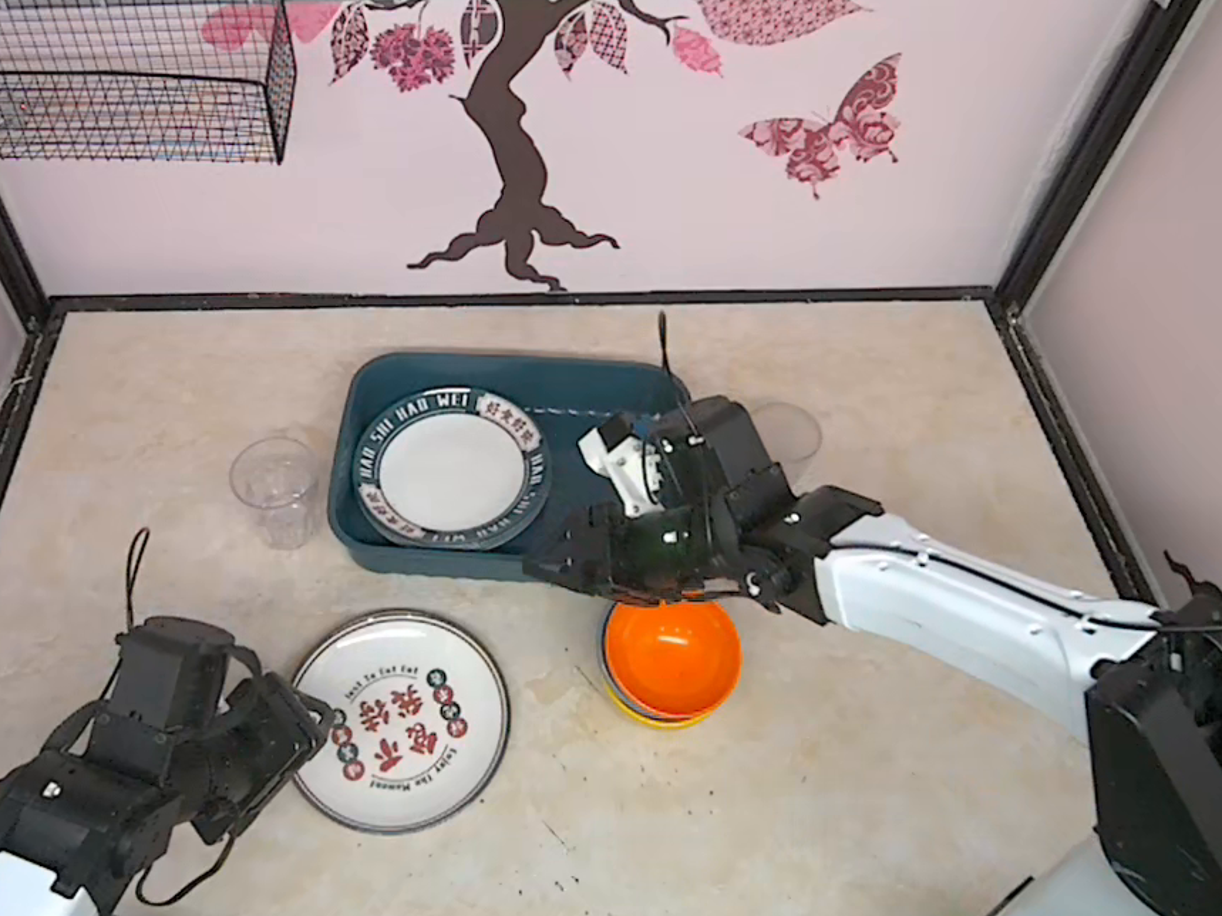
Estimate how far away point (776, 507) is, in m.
0.704
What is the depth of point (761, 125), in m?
1.116
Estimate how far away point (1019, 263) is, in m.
1.221
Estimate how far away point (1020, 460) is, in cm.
109.5
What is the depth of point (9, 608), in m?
0.996
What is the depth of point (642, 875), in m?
0.832
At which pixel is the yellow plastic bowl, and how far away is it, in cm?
(652, 721), 84.9 cm
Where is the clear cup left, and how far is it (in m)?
(276, 474), 1.047 m
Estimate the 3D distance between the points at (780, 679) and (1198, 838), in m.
0.498
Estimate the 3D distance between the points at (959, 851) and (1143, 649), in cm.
45.5
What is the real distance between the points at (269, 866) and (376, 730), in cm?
13.7
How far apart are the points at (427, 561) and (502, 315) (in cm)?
36.5
